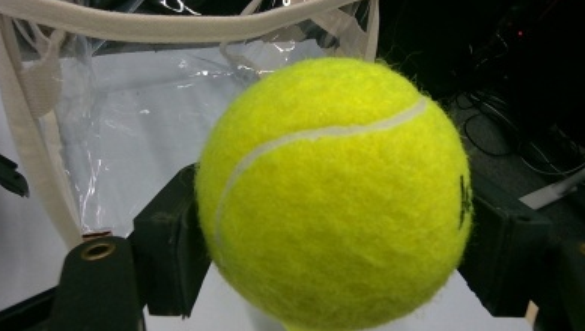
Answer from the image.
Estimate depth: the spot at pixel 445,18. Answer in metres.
About 1.337 m.

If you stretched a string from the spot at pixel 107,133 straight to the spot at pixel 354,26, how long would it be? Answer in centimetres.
About 26.5 cm.

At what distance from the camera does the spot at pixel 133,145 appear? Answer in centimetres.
About 33.7 cm.

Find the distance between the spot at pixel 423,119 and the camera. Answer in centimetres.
About 6.3 cm.

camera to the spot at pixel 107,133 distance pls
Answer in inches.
About 13.3 in.

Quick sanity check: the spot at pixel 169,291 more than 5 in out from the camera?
No.

